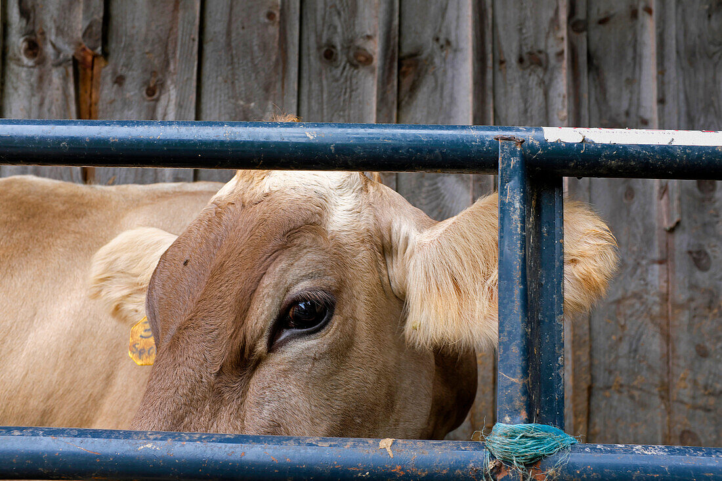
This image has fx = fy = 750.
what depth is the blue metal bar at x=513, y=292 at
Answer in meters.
0.707 meters.
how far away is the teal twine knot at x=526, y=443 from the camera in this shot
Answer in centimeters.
66.4 centimeters.
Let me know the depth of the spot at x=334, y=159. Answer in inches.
28.6 inches.
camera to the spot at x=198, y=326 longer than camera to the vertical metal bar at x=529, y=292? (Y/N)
Y.
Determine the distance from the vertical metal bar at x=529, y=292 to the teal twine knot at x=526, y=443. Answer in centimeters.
14.3 centimeters.
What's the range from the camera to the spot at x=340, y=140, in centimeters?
72.5 centimeters.
